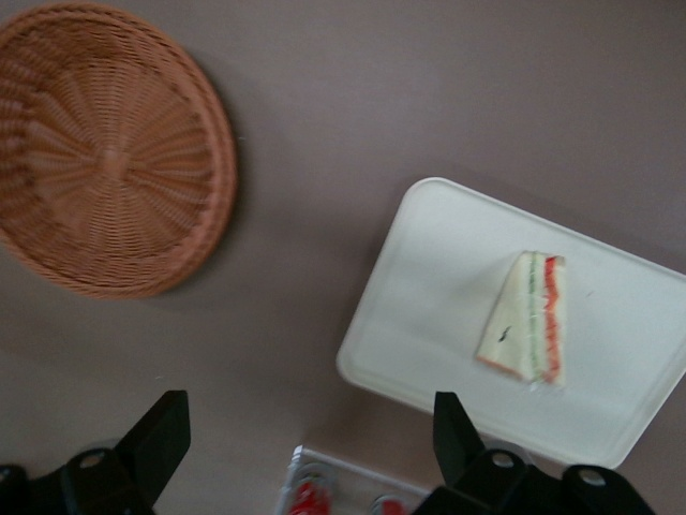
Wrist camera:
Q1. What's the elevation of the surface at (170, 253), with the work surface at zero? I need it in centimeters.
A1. 2.3 centimeters

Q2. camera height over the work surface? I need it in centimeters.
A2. 46.3 centimeters

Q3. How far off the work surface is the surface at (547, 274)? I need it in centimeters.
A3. 2.1 centimeters

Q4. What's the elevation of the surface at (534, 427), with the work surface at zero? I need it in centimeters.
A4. 0.0 centimeters

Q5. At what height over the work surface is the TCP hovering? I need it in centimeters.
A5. 32.1 centimeters

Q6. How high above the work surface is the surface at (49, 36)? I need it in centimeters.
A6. 3.8 centimeters

